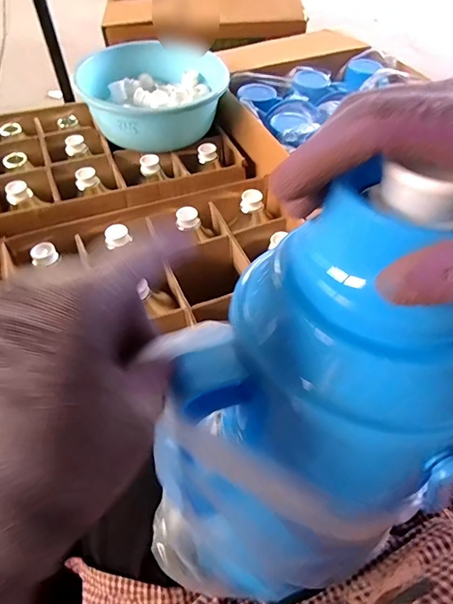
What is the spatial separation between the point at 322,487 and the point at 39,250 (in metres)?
0.722

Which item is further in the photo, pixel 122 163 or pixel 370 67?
pixel 370 67

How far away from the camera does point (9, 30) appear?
191.9cm

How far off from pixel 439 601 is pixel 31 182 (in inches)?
40.62

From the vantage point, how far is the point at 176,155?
1053 millimetres

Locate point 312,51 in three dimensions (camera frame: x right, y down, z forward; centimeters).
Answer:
(28.7, -83.8, 141.6)

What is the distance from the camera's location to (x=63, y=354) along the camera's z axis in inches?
5.31

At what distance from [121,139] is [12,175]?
10.70 inches

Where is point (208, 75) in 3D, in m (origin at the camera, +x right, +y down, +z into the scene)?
(-0.049, -0.615, 1.148)

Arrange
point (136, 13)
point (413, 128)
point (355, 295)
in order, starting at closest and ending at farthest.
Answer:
point (413, 128)
point (355, 295)
point (136, 13)

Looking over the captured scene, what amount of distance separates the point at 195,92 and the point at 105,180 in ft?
1.075

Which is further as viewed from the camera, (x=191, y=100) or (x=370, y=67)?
(x=370, y=67)

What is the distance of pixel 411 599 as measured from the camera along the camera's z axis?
0.734 feet

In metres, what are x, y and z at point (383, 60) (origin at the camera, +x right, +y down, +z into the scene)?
(0.446, -0.685, 1.202)

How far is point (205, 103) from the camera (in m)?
1.064

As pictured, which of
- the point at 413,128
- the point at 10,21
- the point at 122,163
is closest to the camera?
the point at 413,128

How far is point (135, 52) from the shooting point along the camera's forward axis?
45.82 inches

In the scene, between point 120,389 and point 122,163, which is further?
point 122,163

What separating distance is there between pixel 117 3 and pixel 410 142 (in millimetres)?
1761

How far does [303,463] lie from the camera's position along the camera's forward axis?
22.4 cm

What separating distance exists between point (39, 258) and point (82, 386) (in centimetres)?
72.7

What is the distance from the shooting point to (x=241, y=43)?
148.1 centimetres

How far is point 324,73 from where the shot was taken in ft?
3.986
